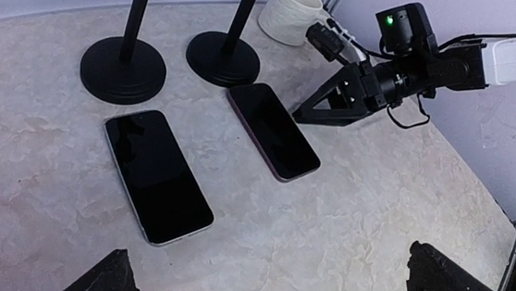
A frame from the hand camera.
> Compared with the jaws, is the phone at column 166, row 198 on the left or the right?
left
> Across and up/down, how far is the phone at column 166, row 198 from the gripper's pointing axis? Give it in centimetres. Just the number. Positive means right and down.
[-10, 12]
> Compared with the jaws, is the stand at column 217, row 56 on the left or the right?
left
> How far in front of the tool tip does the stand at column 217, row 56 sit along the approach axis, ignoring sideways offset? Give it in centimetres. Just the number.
39
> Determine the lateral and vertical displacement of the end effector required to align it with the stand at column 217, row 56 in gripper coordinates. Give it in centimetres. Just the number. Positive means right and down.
[-7, 5]
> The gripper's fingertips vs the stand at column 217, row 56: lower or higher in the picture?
lower
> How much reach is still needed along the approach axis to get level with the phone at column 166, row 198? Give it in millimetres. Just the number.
164
